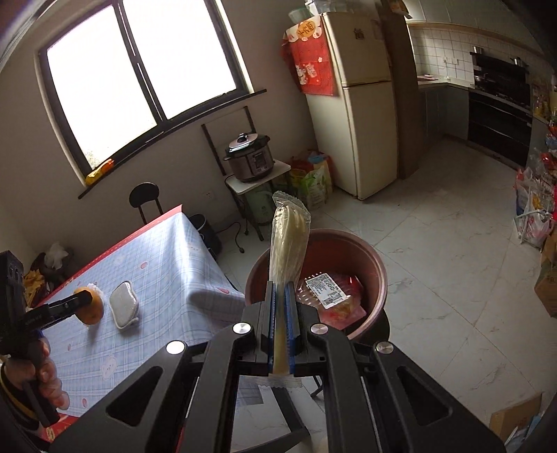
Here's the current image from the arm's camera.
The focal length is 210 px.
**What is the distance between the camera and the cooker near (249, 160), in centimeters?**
119.4 cm

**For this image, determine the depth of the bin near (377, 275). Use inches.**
13.6 in

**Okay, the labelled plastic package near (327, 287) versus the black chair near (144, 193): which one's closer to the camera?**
the labelled plastic package

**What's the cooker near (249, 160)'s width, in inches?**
11.0 in

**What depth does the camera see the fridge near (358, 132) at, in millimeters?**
1180 mm

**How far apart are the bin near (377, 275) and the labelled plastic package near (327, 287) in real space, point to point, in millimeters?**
101 mm

